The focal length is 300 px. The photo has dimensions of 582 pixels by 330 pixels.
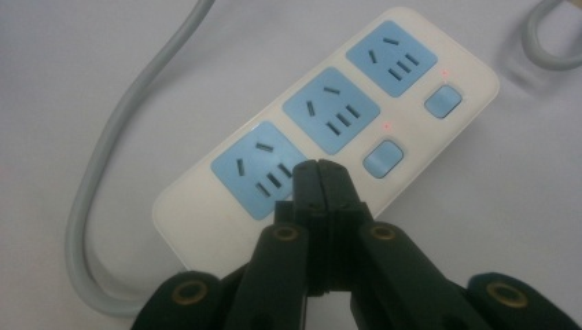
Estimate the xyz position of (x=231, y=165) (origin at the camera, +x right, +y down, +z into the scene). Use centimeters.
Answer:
(-2.6, 0.0, 13.1)

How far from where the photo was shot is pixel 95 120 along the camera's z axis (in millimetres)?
173

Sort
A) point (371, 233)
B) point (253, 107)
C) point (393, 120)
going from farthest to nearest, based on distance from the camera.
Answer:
point (253, 107), point (393, 120), point (371, 233)

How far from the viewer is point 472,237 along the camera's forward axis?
0.150 m

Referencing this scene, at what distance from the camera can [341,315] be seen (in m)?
0.140

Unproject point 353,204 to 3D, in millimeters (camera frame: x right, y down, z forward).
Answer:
(17, 10, 79)

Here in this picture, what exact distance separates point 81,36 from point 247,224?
0.571 feet

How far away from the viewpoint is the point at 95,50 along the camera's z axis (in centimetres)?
18.9

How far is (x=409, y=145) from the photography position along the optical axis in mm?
134

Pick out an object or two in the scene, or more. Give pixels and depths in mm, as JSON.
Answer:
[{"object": "white power strip", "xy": [330, 117], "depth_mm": 138}]

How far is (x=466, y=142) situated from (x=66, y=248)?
0.214 meters

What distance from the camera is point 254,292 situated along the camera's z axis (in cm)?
5.3

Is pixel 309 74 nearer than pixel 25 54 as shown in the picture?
Yes

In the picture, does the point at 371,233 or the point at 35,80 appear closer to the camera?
the point at 371,233

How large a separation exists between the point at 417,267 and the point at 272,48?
0.534 feet

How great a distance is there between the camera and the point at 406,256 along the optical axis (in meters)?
0.062

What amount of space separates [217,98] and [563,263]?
200 mm

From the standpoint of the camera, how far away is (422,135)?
13.6 cm
